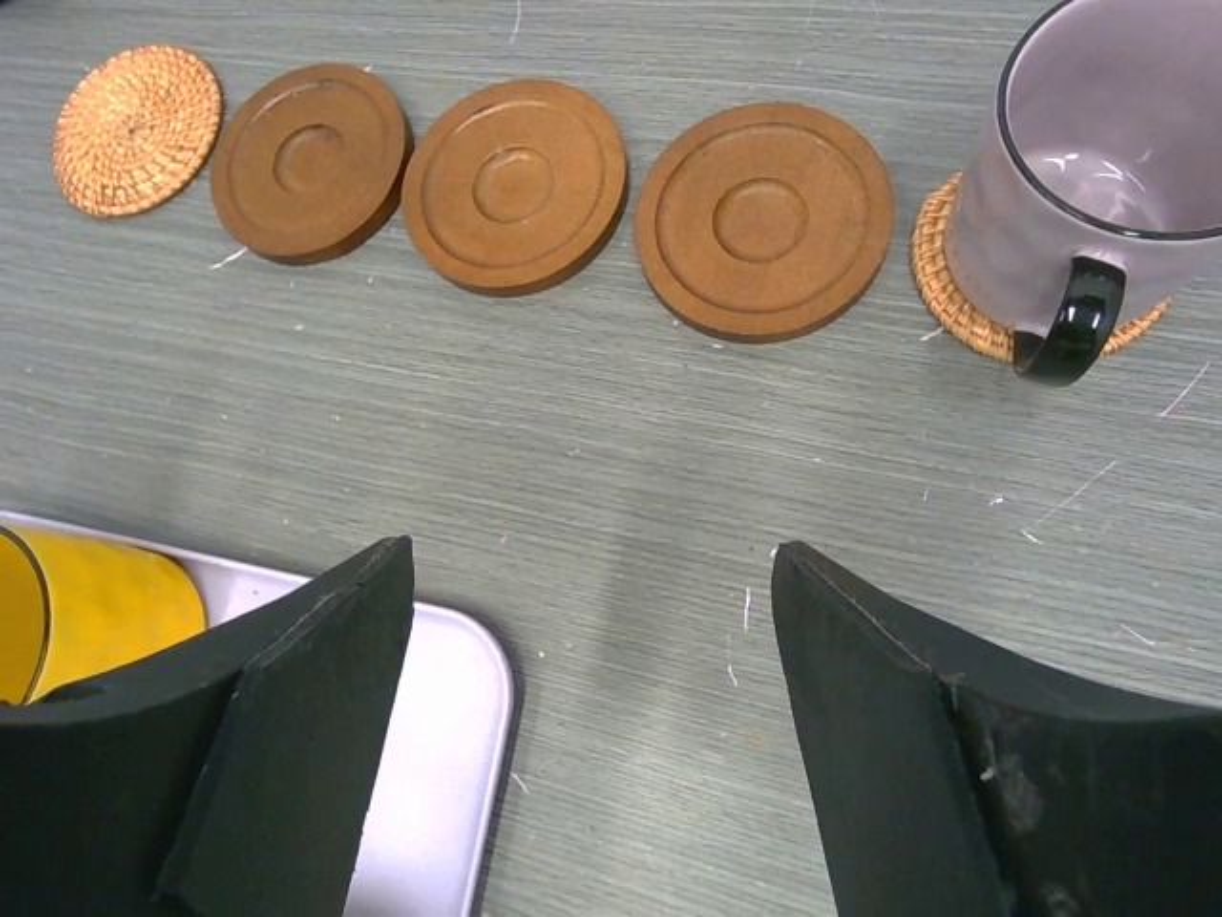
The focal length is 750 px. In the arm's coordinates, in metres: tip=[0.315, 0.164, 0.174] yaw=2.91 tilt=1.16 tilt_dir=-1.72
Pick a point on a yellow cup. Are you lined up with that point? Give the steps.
Yellow cup: pixel (90, 606)
Going straight down, the gripper lands at: (675, 620)
Gap right in the picture ≈ -0.208 m
Gap up in the picture ≈ 0.003 m
Picture right, in the arm's axes = (cos(yaw), sin(yaw)) = (cos(2.91), sin(2.91)) = (-0.973, 0.230)
Picture up, in the arm's axes = (-sin(yaw), cos(yaw)) = (-0.230, -0.973)
Move = gap right × picture right + gap up × picture up = -0.208 × (-0.973, 0.230) + 0.003 × (-0.230, -0.973) = (0.202, -0.051) m
Target = tip + move = (0.315, 0.164) + (0.202, -0.051) = (0.517, 0.113) m
Length of the move = √(0.202² + (-0.051)²) = 0.208 m
Lined up (within 0.02 m)? 0.208 ≥ 0.02, so no
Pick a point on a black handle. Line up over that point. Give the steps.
Black handle: pixel (1054, 358)
Going straight down, the gripper lands at: (675, 620)
Gap right in the picture ≈ 0.124 m
Gap up in the picture ≈ 0.067 m
Picture right, in the arm's axes = (cos(yaw), sin(yaw)) = (cos(2.91), sin(2.91)) = (-0.973, 0.230)
Picture up, in the arm's axes = (-sin(yaw), cos(yaw)) = (-0.230, -0.973)
Move = gap right × picture right + gap up × picture up = 0.124 × (-0.973, 0.230) + 0.067 × (-0.230, -0.973) = (-0.136, -0.037) m
Target = tip + move = (0.315, 0.164) + (-0.136, -0.037) = (0.179, 0.127) m
Length of the move = √((-0.136)² + (-0.037)²) = 0.141 m
Lined up already (within 0.02 m)? 0.141 ≥ 0.02, so no
